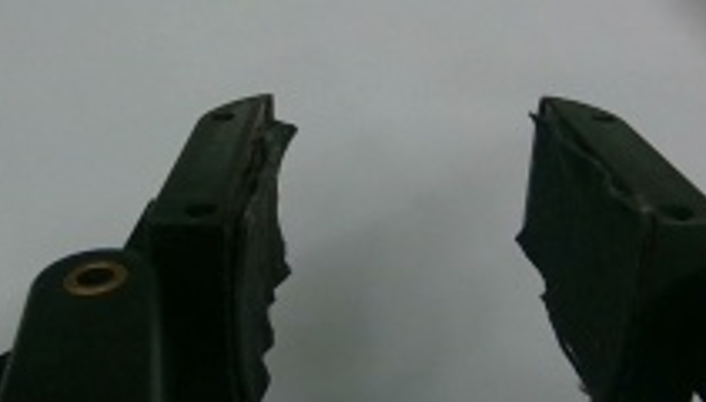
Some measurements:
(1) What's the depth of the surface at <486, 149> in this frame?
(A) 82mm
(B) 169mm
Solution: (B) 169mm
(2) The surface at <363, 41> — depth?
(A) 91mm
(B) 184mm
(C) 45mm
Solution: (B) 184mm
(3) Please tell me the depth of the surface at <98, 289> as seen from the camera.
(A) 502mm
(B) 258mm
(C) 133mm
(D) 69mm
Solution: (D) 69mm
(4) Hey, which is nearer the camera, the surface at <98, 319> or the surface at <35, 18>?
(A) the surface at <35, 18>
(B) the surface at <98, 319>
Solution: (B) the surface at <98, 319>
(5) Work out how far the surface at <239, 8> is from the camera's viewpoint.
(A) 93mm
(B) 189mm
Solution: (B) 189mm
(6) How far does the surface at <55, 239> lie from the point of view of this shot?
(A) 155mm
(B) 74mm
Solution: (A) 155mm
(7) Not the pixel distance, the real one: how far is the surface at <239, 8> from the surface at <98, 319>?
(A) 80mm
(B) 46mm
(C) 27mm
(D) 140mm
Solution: (D) 140mm
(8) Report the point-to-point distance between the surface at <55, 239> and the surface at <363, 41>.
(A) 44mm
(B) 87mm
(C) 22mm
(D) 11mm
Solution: (B) 87mm
